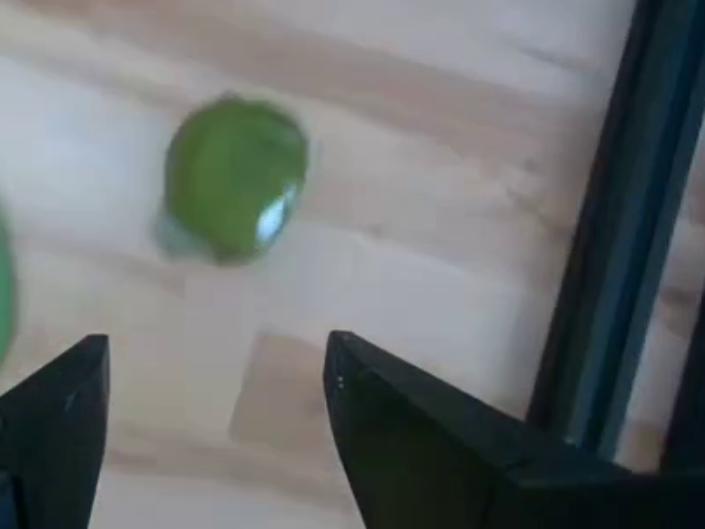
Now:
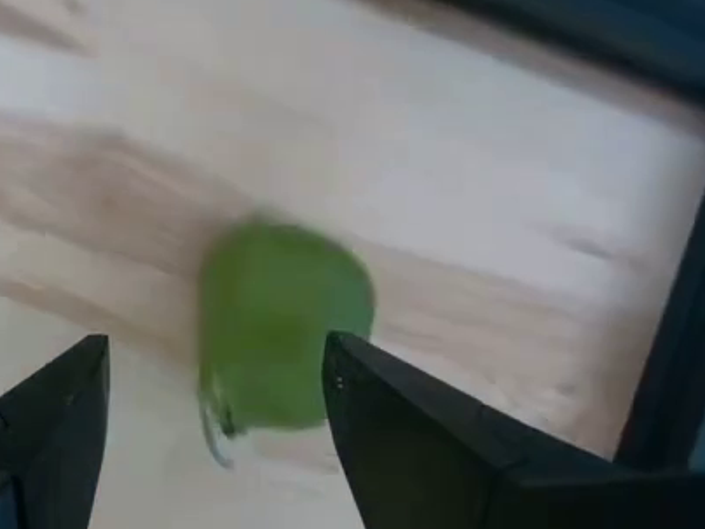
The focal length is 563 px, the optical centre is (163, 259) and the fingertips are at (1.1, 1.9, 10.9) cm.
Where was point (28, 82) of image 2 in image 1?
out of view
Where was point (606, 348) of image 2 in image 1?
[561, 134]
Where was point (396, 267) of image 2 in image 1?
[385, 68]
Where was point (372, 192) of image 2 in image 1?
[365, 13]
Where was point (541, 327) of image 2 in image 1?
[506, 116]
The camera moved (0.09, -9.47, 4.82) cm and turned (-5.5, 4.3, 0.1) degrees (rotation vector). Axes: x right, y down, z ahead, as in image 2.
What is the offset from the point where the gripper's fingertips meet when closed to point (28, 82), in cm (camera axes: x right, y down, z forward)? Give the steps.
Same point in image 1: out of view, so can't triangulate
Estimated depth: about 14.8 cm
Right of the camera = (x - centre x) * depth / focal length = (28 - 163) * 14.8 / 563 = -3.5 cm
Down from the camera = (y - centre y) * depth / focal length = (82 - 259) * 14.8 / 563 = -4.7 cm
From the fingertips = (right, down, depth) - fingertips = (-3.5, -4.7, 14.8) - (1.1, 1.9, 10.9) = (-4.6, -6.6, 3.9) cm
Would closing now pinch that exact spot? no
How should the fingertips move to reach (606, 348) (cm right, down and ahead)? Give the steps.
Same point in image 1: (561, 134)
Lens distortion: small
Corrected for the turn = (561, 134) rotated by (5.5, -4.3, -0.1) degrees = (510, 83)
Shift in y = 83 - 348 = -265 px
Pixels from centre = 83 - 259 = -176 px
Depth = (focal length * move down - pixels from centre * move ahead) / shift = (563 * (-9.47) - (-176) * 4.82) / (-265) = (-5331.61 - (-848.32)) / (-265) = -4483.29 / (-265) = 16.9 cm
Right of the camera: about 13.5 cm
Down from the camera: about 2.7 cm
From the fingertips = (right, down, depth) - fingertips = (13.5, 2.7, 16.9) - (1.1, 1.9, 10.9) = (12.4, 0.8, 6.0) cm
Would closing now pinch that exact spot? no
